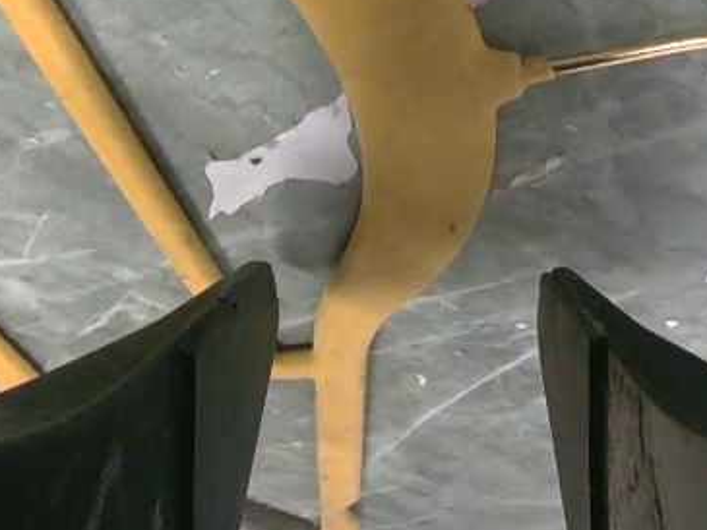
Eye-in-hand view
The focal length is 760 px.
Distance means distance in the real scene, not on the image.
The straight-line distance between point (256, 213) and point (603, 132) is 0.068 meters.
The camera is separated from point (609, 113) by 0.123 meters.
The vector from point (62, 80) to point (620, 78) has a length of 0.092 meters.
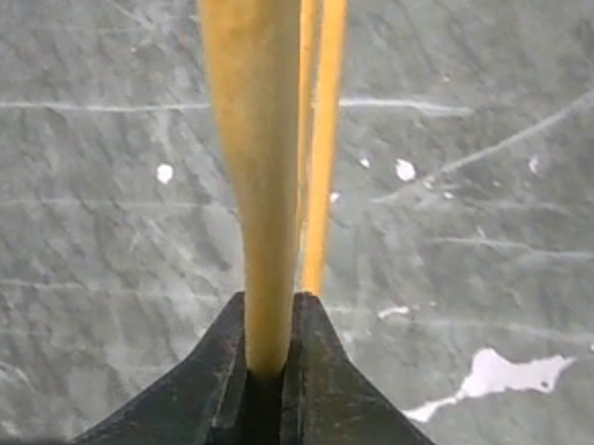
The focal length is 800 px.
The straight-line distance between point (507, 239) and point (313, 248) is 0.070 meters.
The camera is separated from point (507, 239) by 0.287 meters.
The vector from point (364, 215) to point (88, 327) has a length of 0.117 meters.
